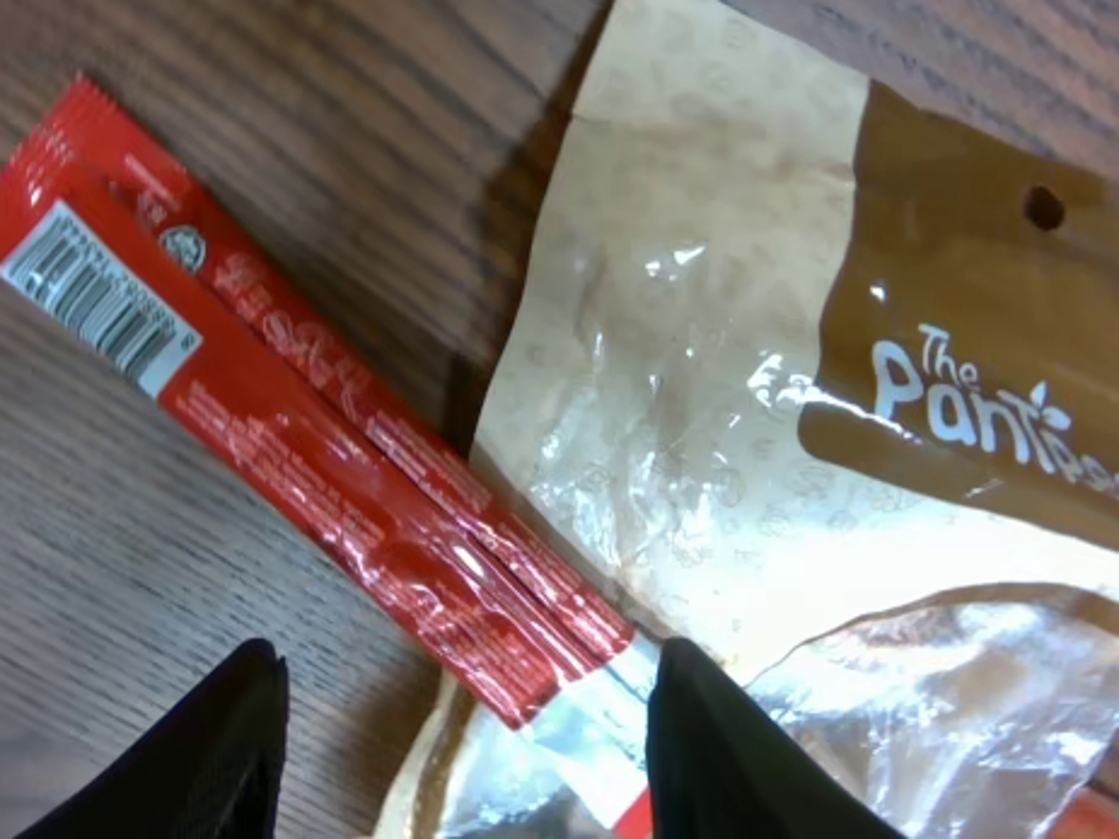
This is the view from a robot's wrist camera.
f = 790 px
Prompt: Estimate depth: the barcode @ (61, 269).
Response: roughly 12 centimetres

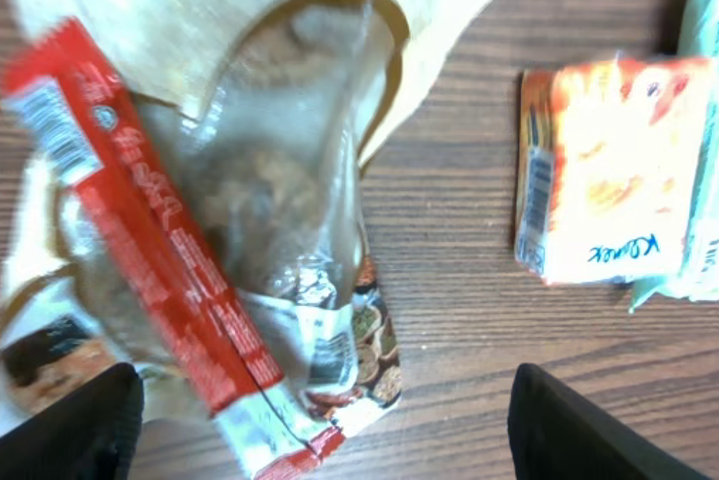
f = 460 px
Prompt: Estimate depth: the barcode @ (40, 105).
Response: roughly 14 centimetres

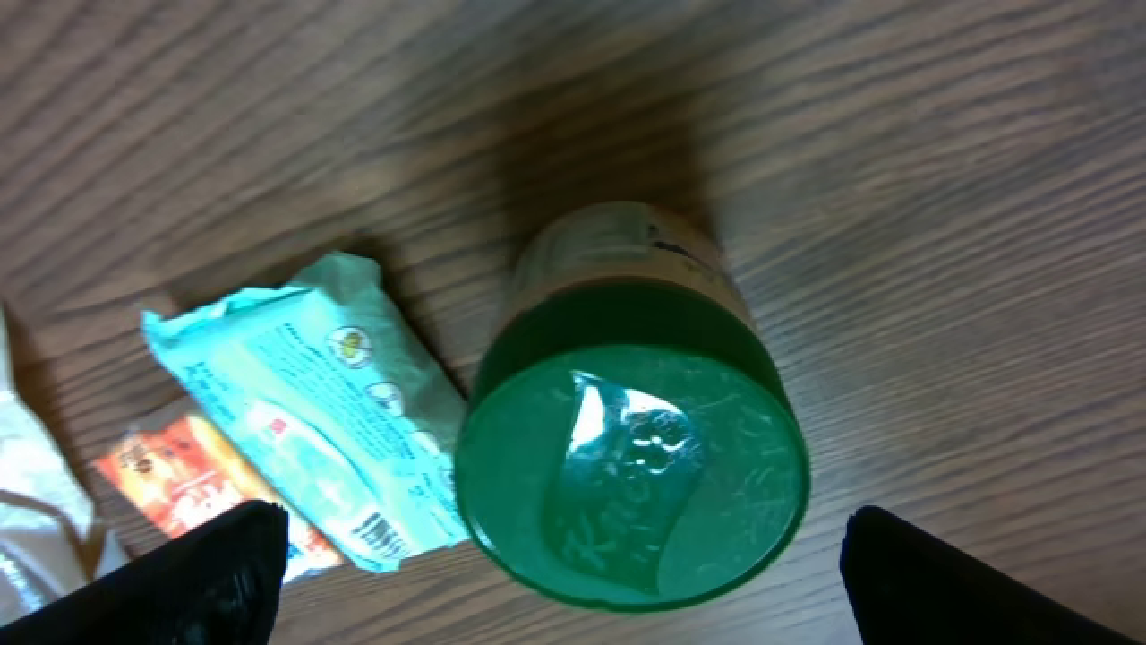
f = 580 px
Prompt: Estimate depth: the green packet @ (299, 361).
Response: roughly 16 centimetres

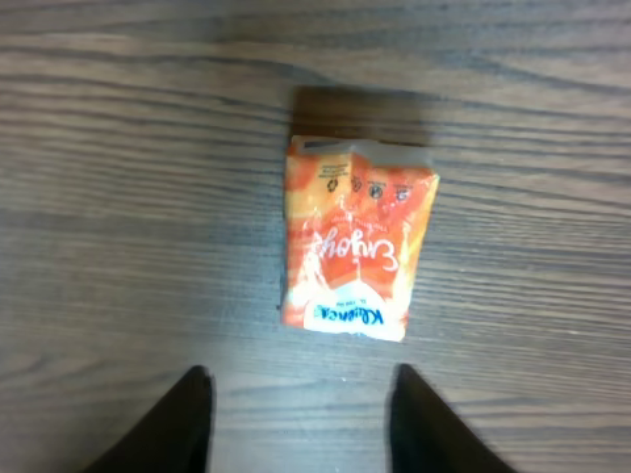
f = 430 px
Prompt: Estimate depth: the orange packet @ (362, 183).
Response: roughly 14 centimetres

